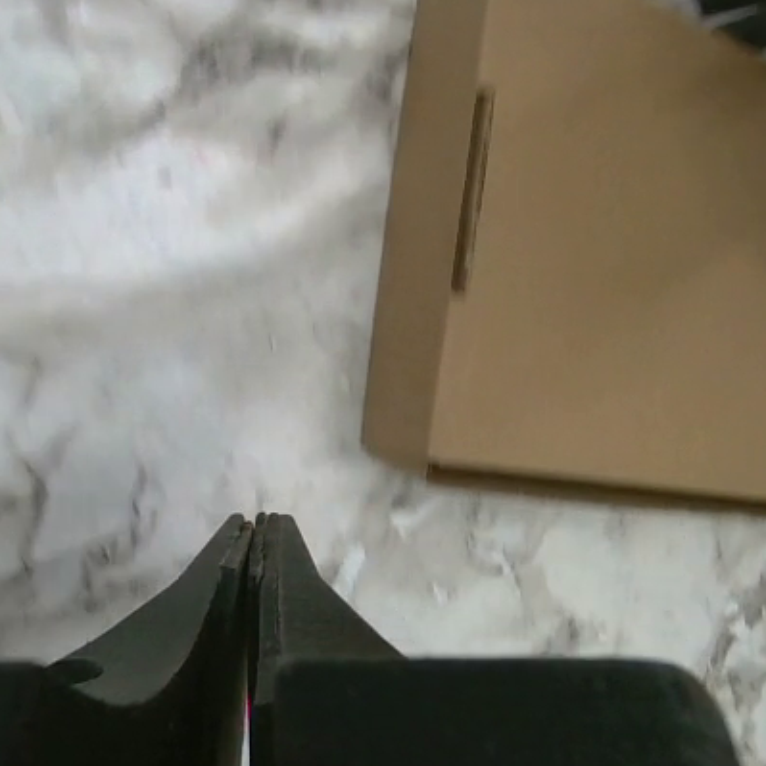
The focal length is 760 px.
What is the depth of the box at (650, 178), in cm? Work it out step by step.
True size ≈ 12.9 cm
Endpoints: (625, 487), (665, 11)
Size in pixels = √((665 - 625)² + (487 - 11)²) = 478 px
Distance = focal length × true size / size in pixels = 760 × 12.9 / 478 = 20.5 cm
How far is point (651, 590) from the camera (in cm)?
26.4
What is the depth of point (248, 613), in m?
0.104
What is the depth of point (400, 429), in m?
0.191
